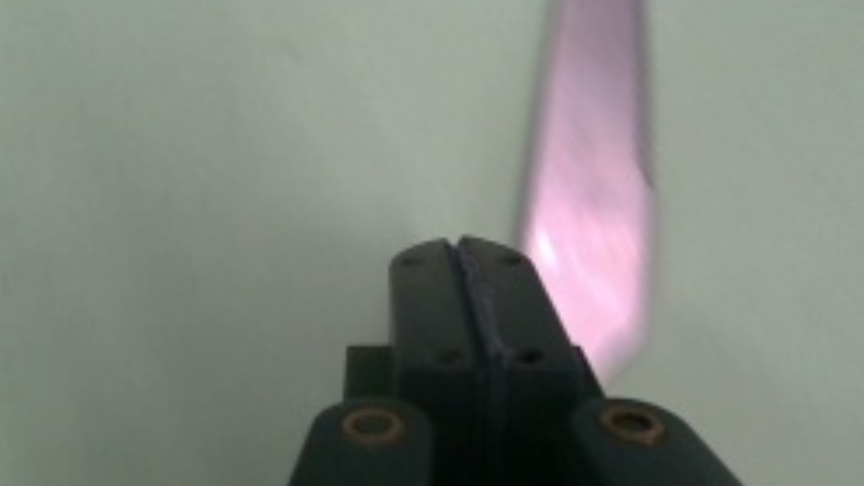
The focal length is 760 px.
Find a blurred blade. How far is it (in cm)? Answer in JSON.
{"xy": [596, 155], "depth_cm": 13.0}
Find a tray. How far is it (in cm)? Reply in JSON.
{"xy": [82, 103], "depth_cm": 14.6}
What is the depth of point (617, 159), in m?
0.13
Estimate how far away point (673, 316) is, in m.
0.12
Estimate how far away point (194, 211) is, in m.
0.14
